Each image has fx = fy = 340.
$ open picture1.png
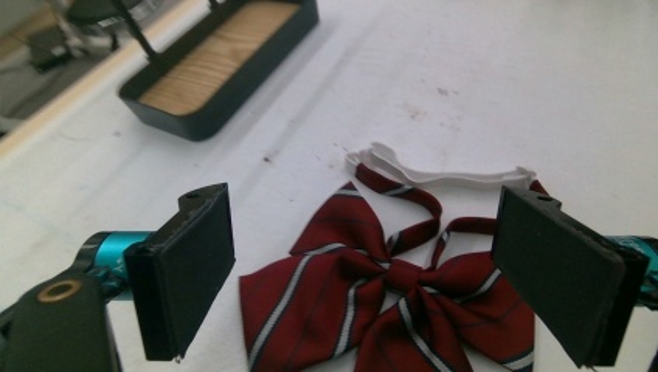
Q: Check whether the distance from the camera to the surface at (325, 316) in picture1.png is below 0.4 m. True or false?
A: True
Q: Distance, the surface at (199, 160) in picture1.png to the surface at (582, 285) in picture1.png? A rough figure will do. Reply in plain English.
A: The 3D distance between the surface at (199, 160) in picture1.png and the surface at (582, 285) in picture1.png comes to 0.25 m.
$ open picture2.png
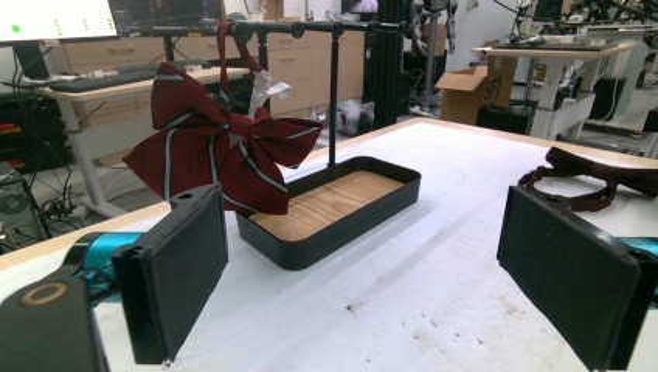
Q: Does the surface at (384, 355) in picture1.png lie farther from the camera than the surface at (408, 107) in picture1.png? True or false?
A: False
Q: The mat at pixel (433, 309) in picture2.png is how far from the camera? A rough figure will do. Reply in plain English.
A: The range from the camera to the mat at pixel (433, 309) in picture2.png is 0.24 m.
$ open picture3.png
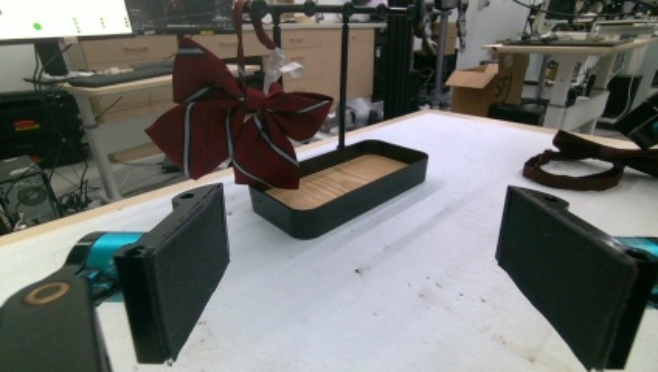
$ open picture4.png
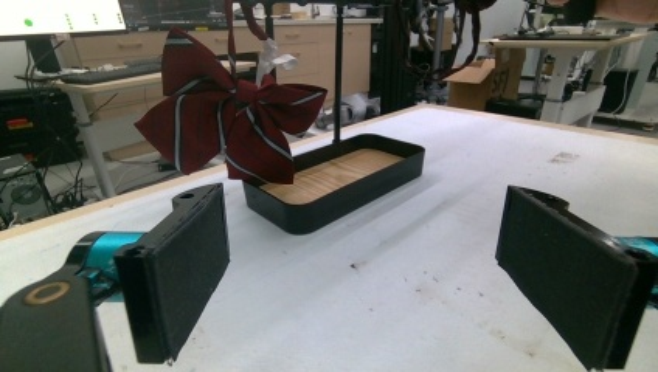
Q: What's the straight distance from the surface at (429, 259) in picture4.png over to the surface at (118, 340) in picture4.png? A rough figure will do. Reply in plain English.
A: The surface at (429, 259) in picture4.png and the surface at (118, 340) in picture4.png are 0.21 m apart.
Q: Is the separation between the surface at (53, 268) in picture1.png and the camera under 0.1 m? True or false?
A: False
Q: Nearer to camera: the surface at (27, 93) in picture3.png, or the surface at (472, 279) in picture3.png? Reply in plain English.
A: Between the surface at (27, 93) in picture3.png and the surface at (472, 279) in picture3.png, the one more in the foreground is the surface at (472, 279) in picture3.png.
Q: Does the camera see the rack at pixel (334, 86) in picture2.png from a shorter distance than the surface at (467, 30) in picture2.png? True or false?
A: True
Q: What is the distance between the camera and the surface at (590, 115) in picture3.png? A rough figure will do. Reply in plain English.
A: Seen from the camera, the surface at (590, 115) in picture3.png lies at a depth of 2.15 m.
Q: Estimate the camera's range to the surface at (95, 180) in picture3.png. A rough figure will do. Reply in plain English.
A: The surface at (95, 180) in picture3.png sits 2.04 m from the camera.
